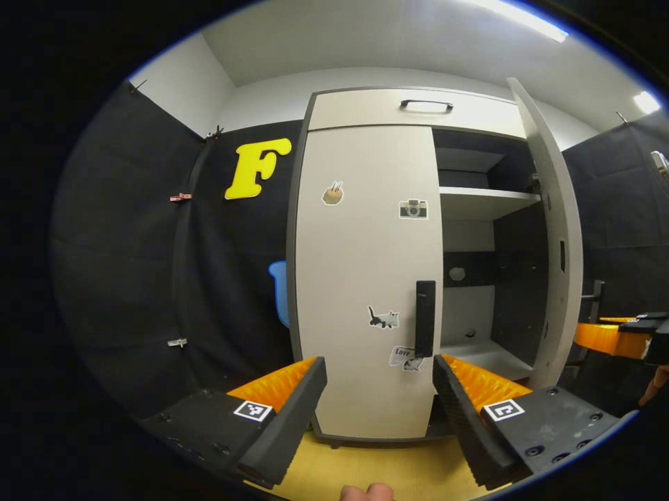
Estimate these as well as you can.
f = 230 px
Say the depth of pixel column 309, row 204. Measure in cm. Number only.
39.7
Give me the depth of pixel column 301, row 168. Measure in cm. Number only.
40.9
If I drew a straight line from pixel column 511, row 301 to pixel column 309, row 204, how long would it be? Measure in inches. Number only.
23.0
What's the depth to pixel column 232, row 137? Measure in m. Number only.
0.911
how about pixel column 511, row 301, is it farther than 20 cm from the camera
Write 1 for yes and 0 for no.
1
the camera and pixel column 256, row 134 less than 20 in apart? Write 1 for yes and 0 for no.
0
